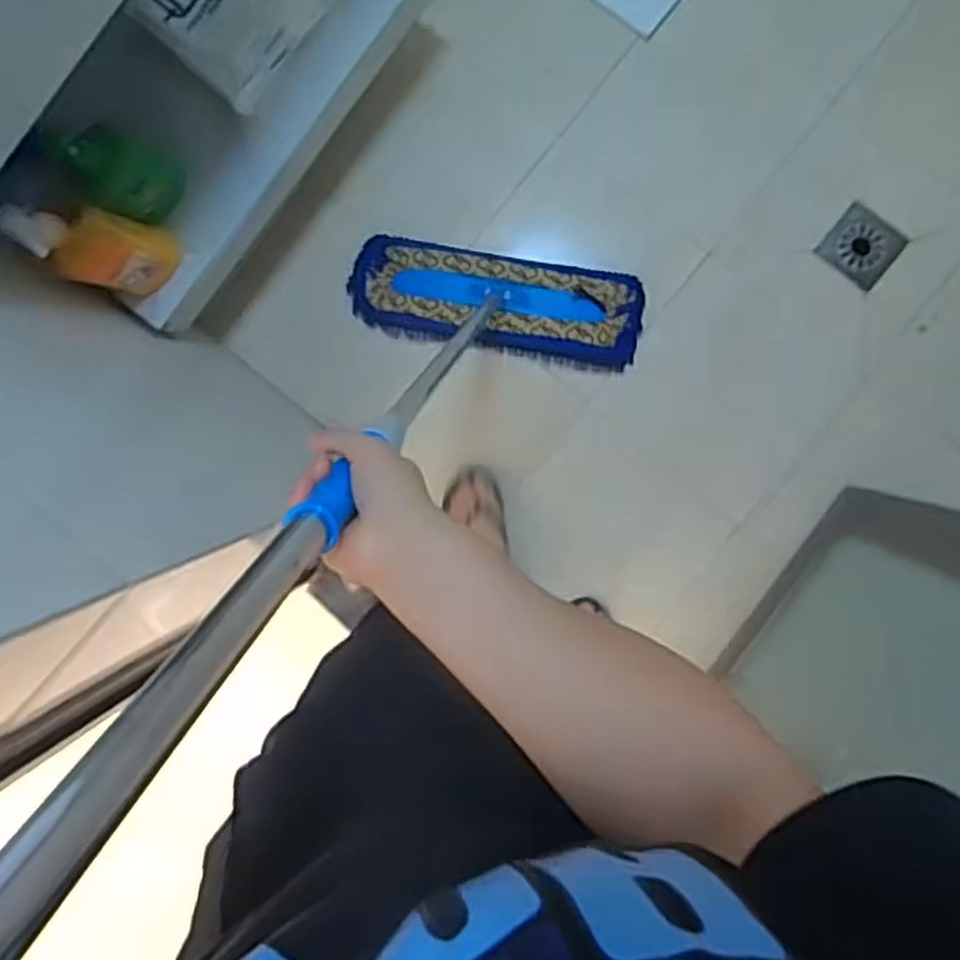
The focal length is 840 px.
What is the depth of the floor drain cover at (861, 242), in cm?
135.8
